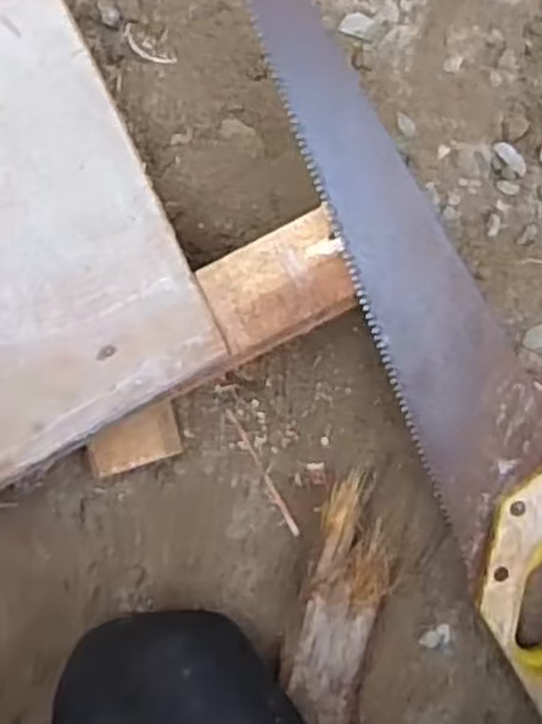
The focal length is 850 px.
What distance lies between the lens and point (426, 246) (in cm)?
50.0

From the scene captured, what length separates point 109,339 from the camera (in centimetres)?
53.2

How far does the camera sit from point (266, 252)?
525mm

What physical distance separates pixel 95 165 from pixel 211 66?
0.154 meters

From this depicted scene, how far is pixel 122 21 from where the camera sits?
667 mm

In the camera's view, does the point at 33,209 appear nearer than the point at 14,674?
Yes

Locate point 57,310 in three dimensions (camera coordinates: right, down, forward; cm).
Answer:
(-13.3, -3.4, 54.5)

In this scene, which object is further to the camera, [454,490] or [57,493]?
[57,493]

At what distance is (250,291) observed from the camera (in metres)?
0.523

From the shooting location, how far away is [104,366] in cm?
53.1

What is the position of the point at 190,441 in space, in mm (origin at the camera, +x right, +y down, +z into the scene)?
(-55, 54, 614)

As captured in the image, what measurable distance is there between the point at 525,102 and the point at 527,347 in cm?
17.7

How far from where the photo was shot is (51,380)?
1.776ft

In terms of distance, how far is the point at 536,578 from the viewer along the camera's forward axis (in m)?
0.572

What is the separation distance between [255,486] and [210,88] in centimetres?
29.8

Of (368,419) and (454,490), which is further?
(368,419)

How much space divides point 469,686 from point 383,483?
14.5cm

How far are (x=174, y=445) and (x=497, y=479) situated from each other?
0.733ft

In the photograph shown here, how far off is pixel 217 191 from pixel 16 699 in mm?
379

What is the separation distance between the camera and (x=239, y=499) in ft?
1.988

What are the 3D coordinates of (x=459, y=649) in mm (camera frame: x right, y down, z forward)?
(128, 190, 585)
